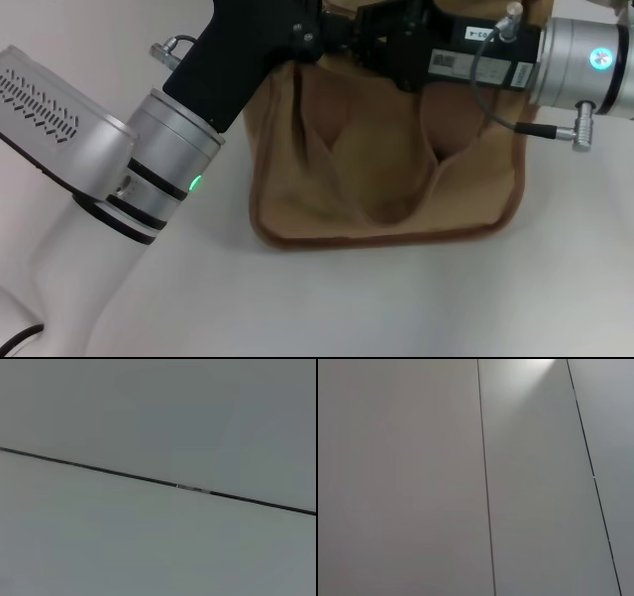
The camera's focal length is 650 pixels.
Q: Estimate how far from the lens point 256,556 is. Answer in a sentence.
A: In this image, the depth of point 256,556 is roughly 804 millimetres.
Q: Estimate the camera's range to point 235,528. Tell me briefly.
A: The depth at point 235,528 is 812 millimetres.
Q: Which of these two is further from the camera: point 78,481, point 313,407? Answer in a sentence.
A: Between point 313,407 and point 78,481, the one that lies farther from the camera is point 78,481.
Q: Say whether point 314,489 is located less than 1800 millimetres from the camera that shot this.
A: yes
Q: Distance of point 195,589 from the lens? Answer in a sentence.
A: The distance between the camera and point 195,589 comes out to 785 millimetres.
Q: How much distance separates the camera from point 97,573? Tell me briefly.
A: From the lens, point 97,573 is about 781 millimetres away.
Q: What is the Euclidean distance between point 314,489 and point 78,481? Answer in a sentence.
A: The vector from point 314,489 to point 78,481 has a length of 287 millimetres.
